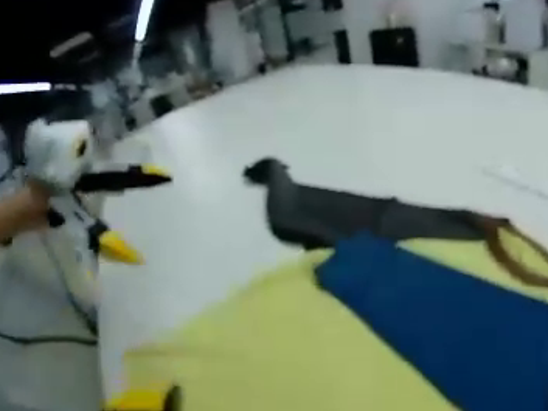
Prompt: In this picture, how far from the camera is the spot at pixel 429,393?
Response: ~184 millimetres

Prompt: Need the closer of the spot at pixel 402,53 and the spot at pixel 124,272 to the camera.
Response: the spot at pixel 124,272

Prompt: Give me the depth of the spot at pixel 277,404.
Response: ~219 millimetres

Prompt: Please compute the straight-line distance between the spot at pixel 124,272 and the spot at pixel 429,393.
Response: ~433 millimetres

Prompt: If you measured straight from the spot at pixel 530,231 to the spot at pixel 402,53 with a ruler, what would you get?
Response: ~2505 millimetres

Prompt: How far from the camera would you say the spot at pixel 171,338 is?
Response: ~312 millimetres

